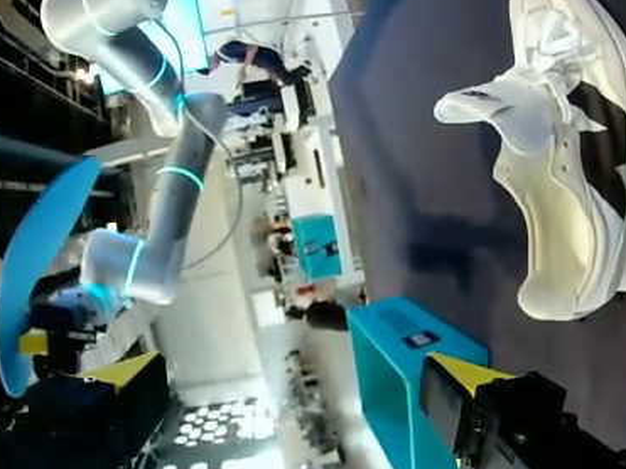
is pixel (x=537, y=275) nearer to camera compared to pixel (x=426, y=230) yes
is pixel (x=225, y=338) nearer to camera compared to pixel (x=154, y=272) no
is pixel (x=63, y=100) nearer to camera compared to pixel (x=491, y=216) no
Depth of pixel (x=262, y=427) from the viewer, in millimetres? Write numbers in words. six thousand seven hundred twenty millimetres
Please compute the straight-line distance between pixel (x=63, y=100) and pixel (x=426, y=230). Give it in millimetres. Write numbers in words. six thousand eight hundred forty-six millimetres
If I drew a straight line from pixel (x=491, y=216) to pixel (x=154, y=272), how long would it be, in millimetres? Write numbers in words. five hundred thirty-six millimetres
